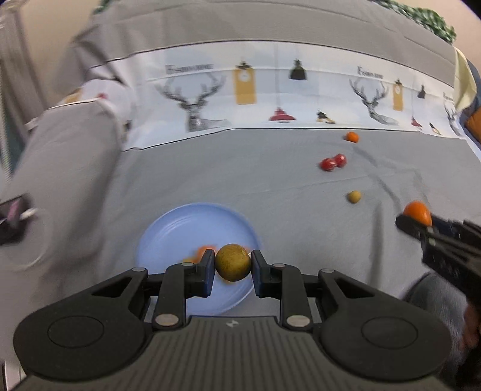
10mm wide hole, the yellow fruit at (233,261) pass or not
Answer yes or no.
No

